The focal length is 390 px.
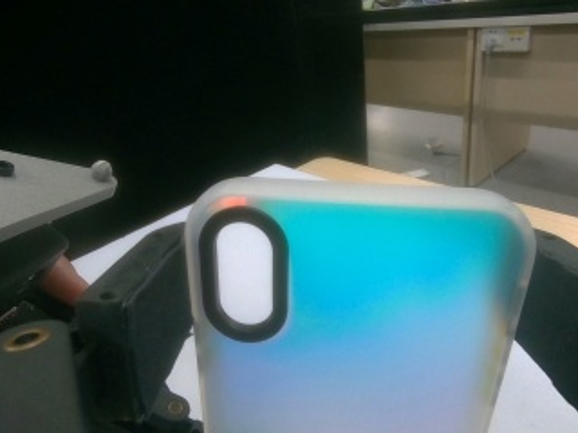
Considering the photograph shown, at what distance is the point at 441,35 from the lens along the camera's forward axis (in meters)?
1.510

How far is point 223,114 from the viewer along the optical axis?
4.335 feet

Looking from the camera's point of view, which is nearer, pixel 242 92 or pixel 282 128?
pixel 242 92

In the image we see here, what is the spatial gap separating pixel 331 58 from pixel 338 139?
29.8 cm

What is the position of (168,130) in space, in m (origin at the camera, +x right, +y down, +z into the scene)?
(-0.354, -0.255, 1.183)

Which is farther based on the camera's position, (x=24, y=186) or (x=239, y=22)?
(x=239, y=22)

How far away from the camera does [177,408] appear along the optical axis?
0.141 meters

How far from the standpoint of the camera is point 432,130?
238.7 cm

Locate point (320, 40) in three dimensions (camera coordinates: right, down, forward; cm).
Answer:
(11.1, -61.4, 136.0)

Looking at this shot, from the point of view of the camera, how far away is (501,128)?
5.561ft

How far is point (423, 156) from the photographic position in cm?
210.1

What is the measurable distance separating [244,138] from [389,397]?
4.512 ft

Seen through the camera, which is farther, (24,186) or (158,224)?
(158,224)

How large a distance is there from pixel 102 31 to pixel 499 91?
1354 mm

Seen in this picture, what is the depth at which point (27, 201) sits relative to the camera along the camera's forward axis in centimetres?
10.0

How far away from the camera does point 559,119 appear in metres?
1.353

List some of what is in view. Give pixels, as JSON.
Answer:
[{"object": "phone case", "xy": [362, 316]}]

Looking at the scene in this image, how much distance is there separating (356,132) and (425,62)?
50.0cm
